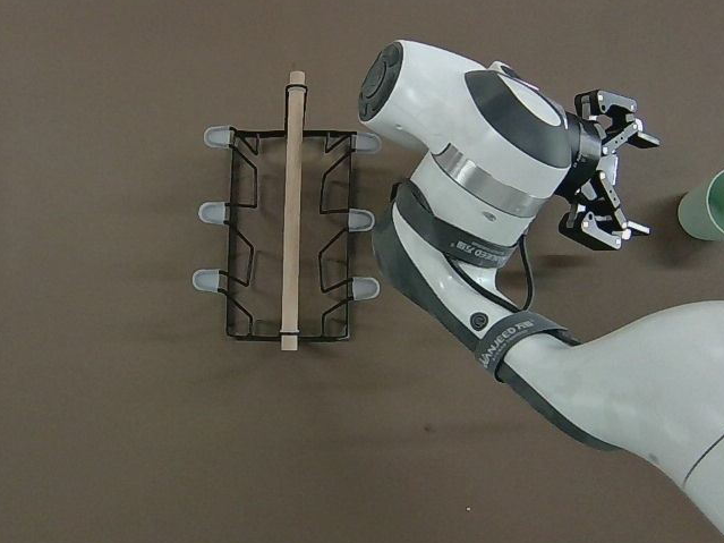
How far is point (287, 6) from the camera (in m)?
0.89
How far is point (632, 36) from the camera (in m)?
0.88
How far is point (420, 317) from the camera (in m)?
0.85
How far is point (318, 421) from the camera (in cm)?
83.8
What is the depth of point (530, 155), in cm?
54.6
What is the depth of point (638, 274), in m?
0.85
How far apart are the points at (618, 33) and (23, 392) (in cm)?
77.5
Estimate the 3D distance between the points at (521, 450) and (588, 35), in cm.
46.9
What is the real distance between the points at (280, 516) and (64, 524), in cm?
22.9
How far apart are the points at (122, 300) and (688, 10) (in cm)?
71.6
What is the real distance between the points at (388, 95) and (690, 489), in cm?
33.6
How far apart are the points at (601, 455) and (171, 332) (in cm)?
48.0
